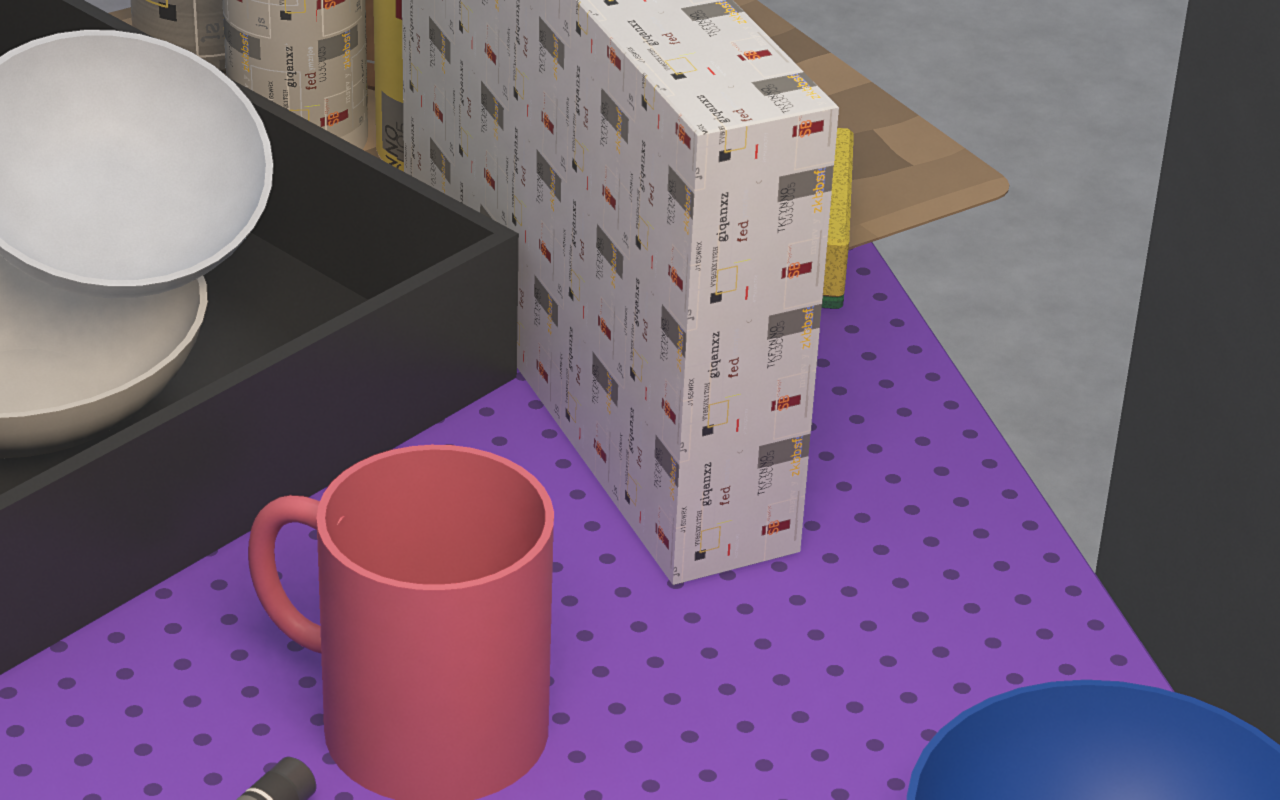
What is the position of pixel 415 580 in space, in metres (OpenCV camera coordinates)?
(-0.085, 0.069, 1.110)

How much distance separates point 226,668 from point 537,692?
135 millimetres

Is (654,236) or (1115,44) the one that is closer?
(654,236)

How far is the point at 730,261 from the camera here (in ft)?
3.580

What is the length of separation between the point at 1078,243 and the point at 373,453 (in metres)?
1.992

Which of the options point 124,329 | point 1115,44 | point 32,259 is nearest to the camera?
point 32,259

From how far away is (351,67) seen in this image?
4.614 ft

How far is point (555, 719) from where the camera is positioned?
43.63 inches

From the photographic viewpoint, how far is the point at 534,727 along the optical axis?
1.076m

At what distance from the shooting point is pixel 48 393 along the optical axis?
1.253 m

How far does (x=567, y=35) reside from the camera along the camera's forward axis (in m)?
1.149

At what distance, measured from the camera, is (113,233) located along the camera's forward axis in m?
1.260

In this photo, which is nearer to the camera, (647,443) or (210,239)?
(647,443)

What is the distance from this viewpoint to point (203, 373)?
1276 mm

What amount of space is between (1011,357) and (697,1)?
1.851 meters

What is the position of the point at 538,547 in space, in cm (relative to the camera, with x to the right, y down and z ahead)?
(-3.6, 5.2, 103.1)

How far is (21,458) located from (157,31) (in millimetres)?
333
